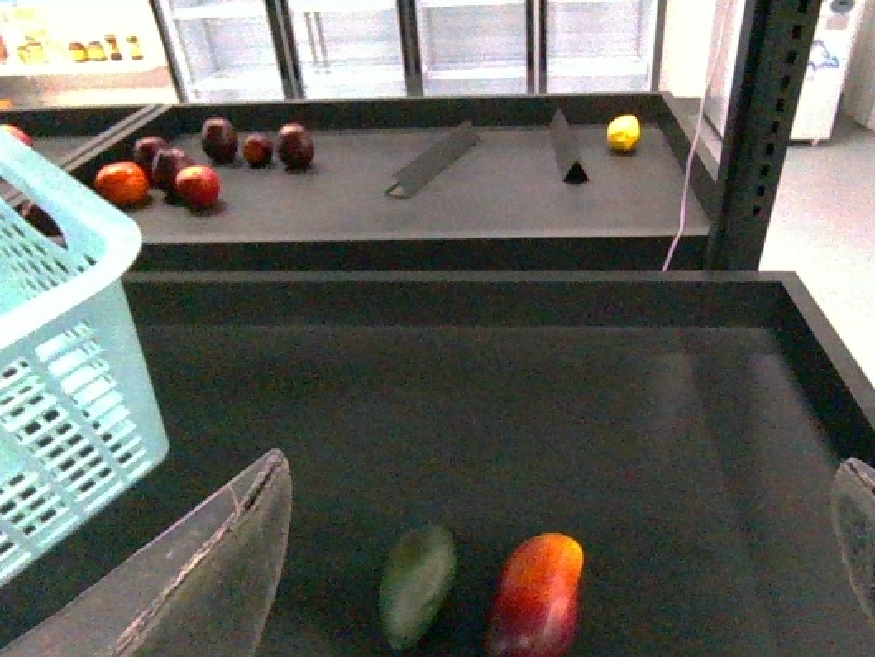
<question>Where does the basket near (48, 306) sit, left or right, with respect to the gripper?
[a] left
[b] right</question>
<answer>[a] left</answer>
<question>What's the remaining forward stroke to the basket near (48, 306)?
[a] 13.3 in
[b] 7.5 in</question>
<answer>[b] 7.5 in</answer>
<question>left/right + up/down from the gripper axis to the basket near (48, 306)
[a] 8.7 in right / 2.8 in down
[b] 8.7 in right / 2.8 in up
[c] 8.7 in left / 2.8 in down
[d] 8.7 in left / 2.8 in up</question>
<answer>[c] 8.7 in left / 2.8 in down</answer>
